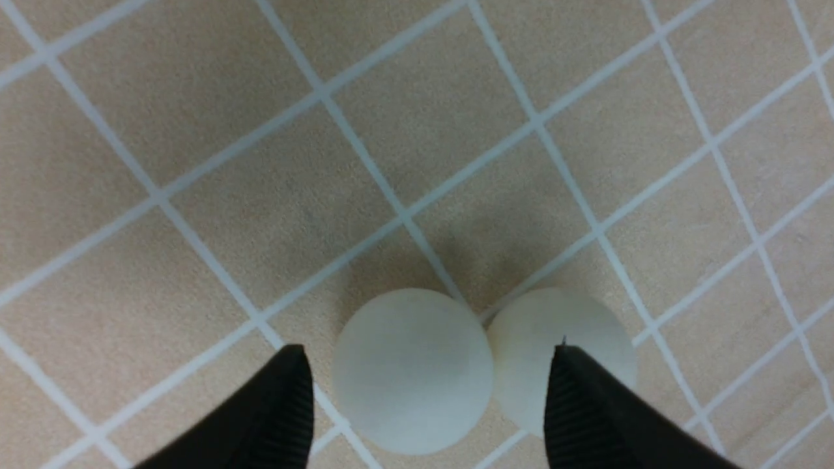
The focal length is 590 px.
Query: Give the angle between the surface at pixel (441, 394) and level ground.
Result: Approximately 3 deg
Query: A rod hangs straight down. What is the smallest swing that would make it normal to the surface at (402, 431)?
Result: Approximately 23 deg
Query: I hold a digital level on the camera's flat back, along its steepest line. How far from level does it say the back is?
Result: Approximately 18 deg
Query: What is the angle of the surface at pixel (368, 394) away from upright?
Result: Approximately 58 deg
